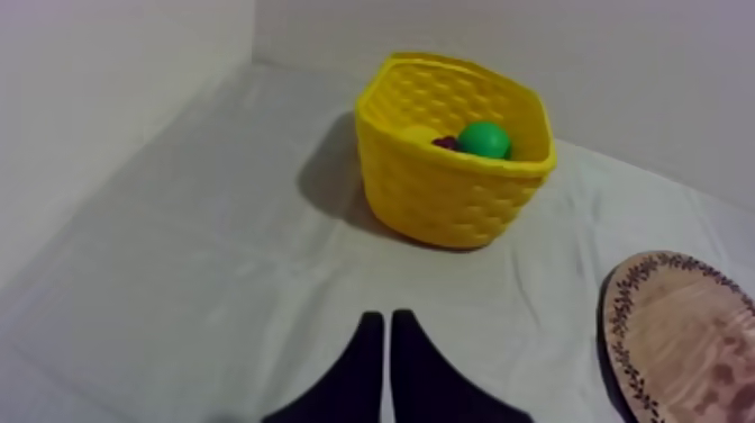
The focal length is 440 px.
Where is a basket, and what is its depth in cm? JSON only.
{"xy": [455, 191], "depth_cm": 36.0}
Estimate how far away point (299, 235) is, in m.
0.40
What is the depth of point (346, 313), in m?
0.34
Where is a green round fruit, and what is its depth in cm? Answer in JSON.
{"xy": [483, 138], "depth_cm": 46.3}
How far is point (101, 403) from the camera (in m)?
0.25
